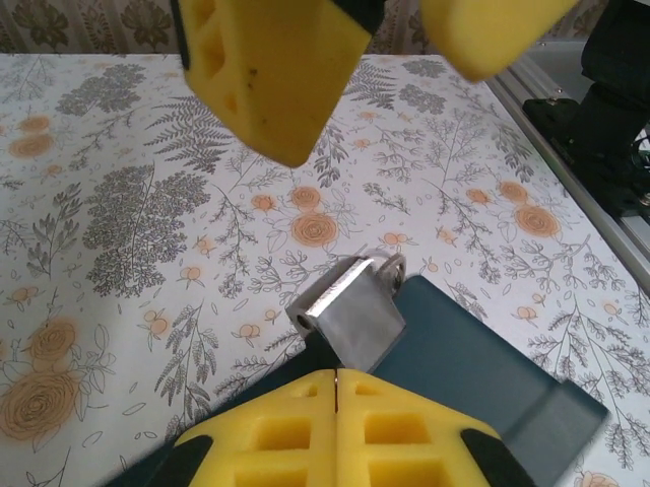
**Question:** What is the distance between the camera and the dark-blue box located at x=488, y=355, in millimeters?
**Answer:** 128 mm

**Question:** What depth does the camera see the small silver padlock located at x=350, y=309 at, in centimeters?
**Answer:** 11.1 cm

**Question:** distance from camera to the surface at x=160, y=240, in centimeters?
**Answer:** 32.1 cm

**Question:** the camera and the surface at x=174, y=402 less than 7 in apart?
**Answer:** no

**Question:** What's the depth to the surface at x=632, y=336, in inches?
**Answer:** 11.1 in

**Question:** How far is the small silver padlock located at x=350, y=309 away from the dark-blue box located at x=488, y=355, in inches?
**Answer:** 2.0 in

